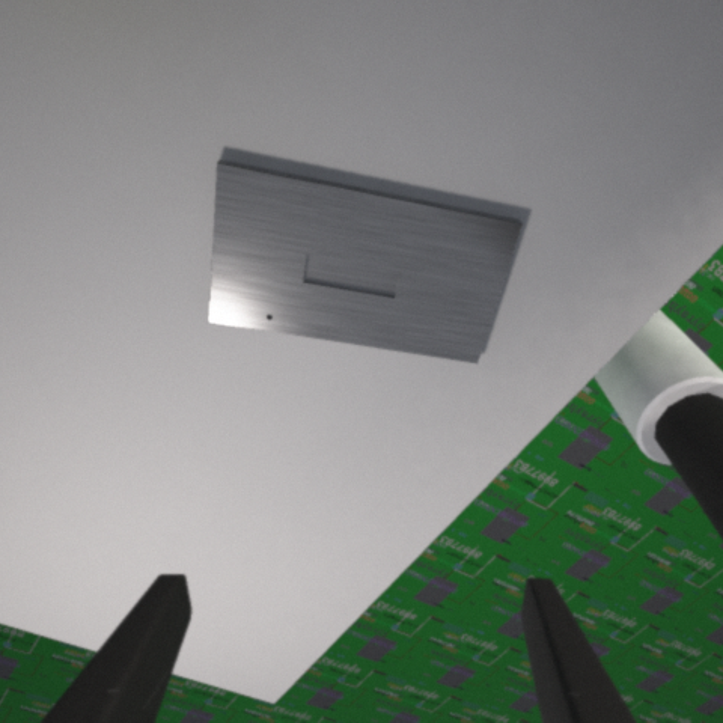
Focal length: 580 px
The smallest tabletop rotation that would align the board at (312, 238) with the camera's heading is 80 deg.
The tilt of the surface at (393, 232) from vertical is 90 deg.
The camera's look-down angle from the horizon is 59 deg.
